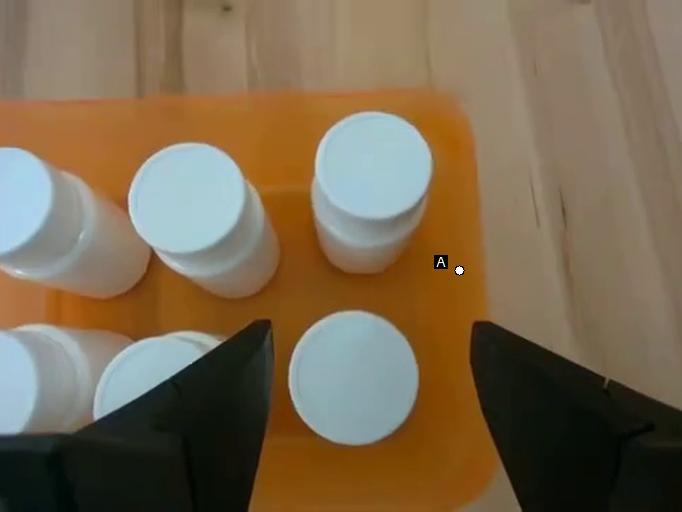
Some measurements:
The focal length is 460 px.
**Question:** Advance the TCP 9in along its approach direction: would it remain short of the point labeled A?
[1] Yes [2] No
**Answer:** 2

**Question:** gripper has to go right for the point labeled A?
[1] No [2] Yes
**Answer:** 2

